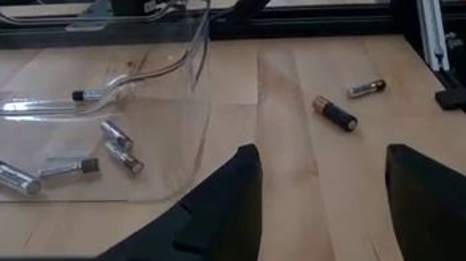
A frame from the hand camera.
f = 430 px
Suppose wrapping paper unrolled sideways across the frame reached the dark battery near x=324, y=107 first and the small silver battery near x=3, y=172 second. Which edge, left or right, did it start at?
Right.

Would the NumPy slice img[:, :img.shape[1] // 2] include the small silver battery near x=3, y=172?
Yes.

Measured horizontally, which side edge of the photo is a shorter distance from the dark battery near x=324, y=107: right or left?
Right.

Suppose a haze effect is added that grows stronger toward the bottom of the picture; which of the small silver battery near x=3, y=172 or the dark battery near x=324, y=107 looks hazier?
The small silver battery.

